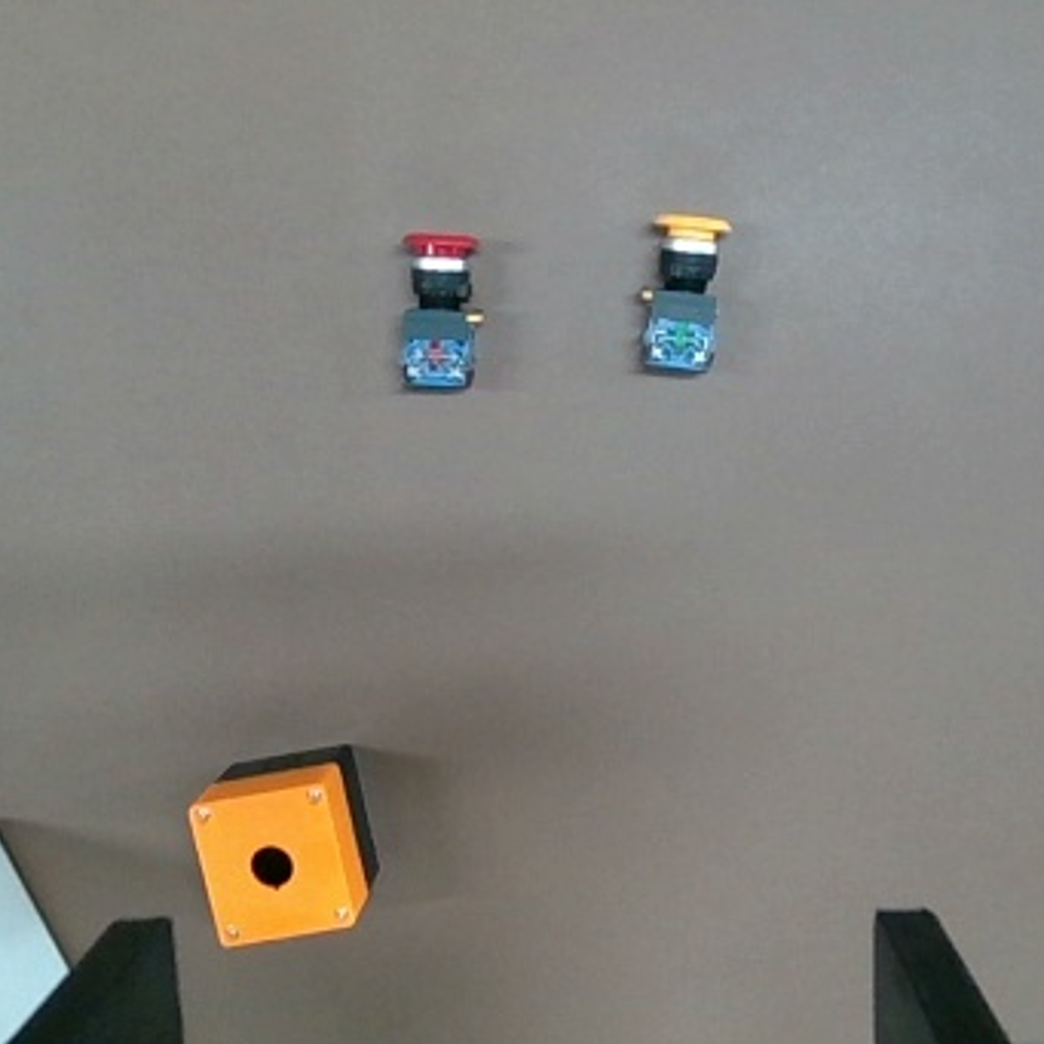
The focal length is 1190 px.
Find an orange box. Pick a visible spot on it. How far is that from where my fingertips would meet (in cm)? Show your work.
Where the fingertips would meet: pixel (526, 935), depth ≈ 16.4 cm
Orange box: pixel (280, 828), depth ≈ 59.6 cm
Forward = object depth − fingertip depth = 59.6 − 16.4 = 43.2 cm
Right of the fingertips ≈ -15.3 cm
Down from the fingertips ≈ 10.4 cm
Straight-line distance = √(forward² + right² + down²) = √(43.2² + (-15.3)² + 10.4²) = 47.0 cm
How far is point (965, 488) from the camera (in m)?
0.63
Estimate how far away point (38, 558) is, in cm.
64.5
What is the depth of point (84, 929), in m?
0.67
